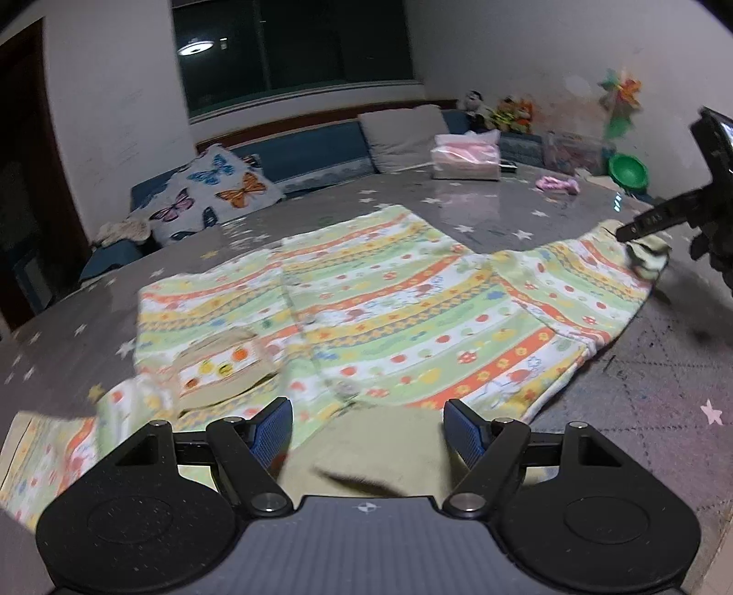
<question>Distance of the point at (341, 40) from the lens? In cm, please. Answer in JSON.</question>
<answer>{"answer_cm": 212.3}</answer>
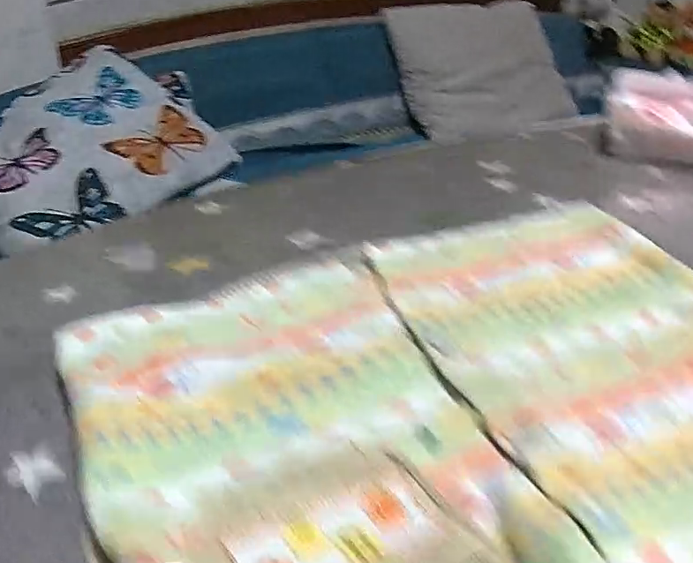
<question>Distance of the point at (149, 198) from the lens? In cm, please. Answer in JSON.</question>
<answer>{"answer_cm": 140.5}</answer>
